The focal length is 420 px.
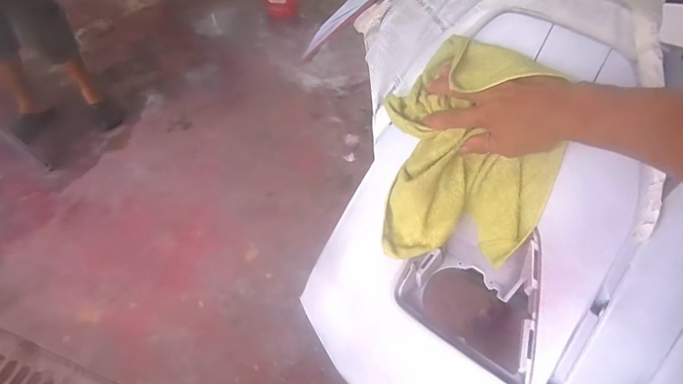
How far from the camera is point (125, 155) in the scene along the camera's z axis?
1.918 meters

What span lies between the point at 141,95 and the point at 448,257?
2.169 meters

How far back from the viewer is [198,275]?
5.056 ft

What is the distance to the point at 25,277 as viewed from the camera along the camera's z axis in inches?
60.36

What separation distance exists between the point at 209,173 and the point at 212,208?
181 mm

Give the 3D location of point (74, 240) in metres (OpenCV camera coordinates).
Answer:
(-0.972, 0.175, 1.638)

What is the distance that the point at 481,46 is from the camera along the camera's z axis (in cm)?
48.7

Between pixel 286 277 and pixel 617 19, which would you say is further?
pixel 286 277

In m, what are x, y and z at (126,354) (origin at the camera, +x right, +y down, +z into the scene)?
(-0.629, 0.478, 1.321)

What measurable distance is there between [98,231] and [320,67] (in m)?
1.455

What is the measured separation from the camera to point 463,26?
53.4cm

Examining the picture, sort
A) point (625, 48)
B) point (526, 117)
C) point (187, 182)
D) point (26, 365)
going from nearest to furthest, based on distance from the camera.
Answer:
point (526, 117), point (625, 48), point (26, 365), point (187, 182)

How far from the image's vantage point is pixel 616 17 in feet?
1.589

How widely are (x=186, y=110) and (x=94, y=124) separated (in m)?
0.492

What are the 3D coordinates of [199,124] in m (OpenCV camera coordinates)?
(-0.669, -0.327, 2.067)

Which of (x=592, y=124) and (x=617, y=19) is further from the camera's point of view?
(x=617, y=19)

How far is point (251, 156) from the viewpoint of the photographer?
191.6cm

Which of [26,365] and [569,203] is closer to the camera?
[569,203]

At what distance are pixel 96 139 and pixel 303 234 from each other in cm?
123.9

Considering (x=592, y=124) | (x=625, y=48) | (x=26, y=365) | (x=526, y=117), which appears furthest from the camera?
(x=26, y=365)

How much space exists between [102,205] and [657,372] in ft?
6.014

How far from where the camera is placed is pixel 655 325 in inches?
16.91

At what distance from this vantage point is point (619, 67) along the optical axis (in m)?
0.450
